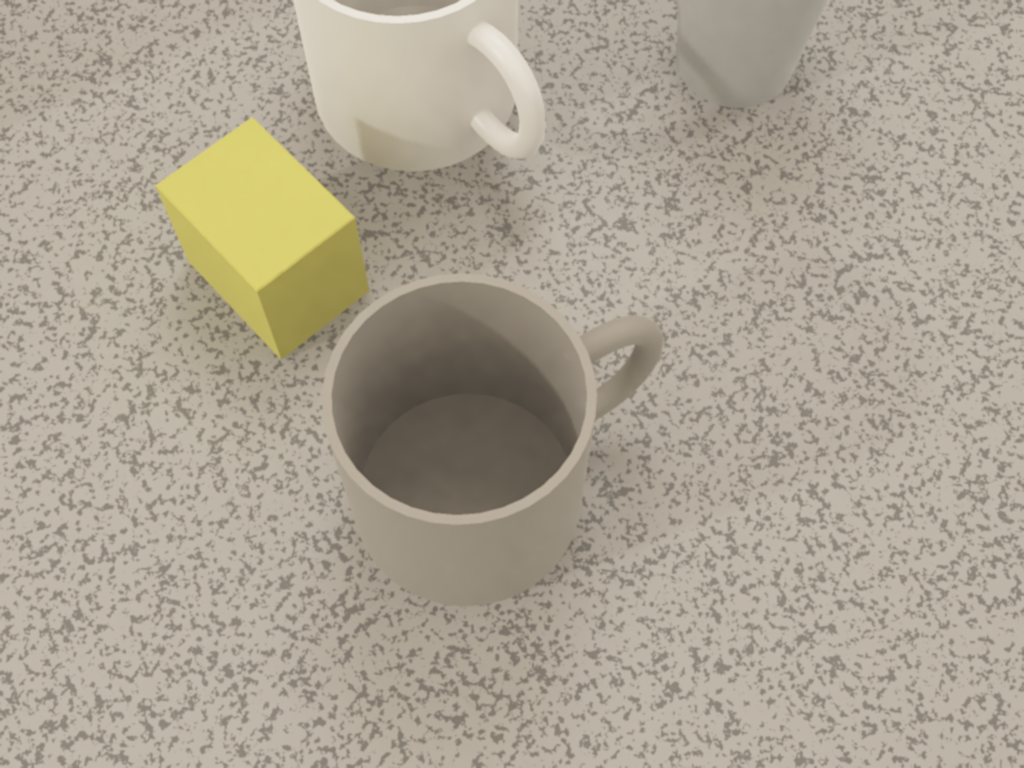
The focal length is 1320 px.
Could you check if the block at <266, 236> is closer to the camera than 24 in? Reply YES or NO.
YES

how far between the block at <266, 236> and the mug at <471, 430>
Measure in inches.
4.1 in

Is the mug at <471, 430> more distant from the camera than 50 in? Reply YES or NO.
NO

Report the depth value at pixel <269, 187>. Measure in inches.
19.1 in

How much distance separates the camera from pixel <10, 326>? Measure in inches.
20.6 in

Check: pixel <622, 564> nearer than 40 in to camera? Reply YES or NO.
YES

Is pixel <510, 426> more distant from the camera than 50 in? Reply YES or NO.
NO

